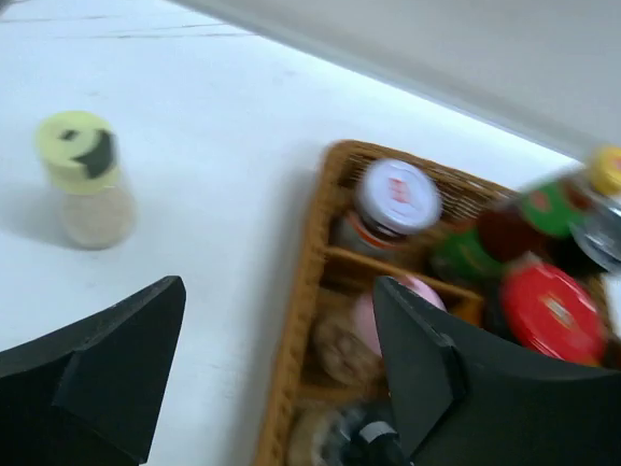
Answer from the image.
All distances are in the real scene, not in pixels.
The straight-line distance between point x=592, y=242 and point x=249, y=215 is 28.0 cm.
Seen from the camera, point x=349, y=168 lies at a depth of 41.4 cm.
Judging by eye, point x=249, y=215 is 39.9 cm from the camera.
The distance from the camera to point x=618, y=235 comes out to 32.5 cm.
In this image, the depth of point x=592, y=242 is roughly 31.8 cm.
The camera depth at point x=45, y=142 is 25.6 cm.
Point x=240, y=299 appears at a camera distance of 35.8 cm.
